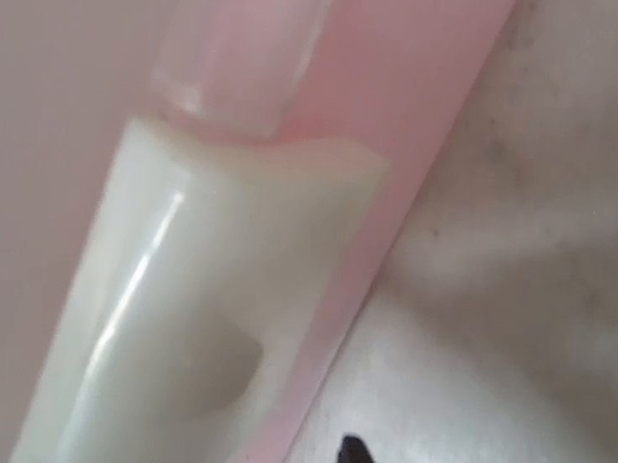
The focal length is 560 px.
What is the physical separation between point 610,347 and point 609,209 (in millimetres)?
22

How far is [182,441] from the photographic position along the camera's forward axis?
9.3 cm

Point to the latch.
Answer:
[182, 315]

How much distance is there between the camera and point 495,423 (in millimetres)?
120

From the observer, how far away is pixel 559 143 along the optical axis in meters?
0.112

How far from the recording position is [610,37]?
10.6 centimetres

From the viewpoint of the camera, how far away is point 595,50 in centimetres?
10.7

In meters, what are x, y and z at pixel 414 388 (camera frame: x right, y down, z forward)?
(0.021, 0.030, 0.129)

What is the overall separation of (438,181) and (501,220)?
0.57 inches

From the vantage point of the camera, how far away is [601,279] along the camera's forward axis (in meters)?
0.109

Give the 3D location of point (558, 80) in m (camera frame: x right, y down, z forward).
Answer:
(0.046, -0.027, 0.111)

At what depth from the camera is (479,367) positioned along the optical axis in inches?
4.79

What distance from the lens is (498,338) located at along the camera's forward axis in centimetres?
11.9

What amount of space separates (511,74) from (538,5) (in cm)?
1.3

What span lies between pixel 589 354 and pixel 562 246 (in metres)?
0.018
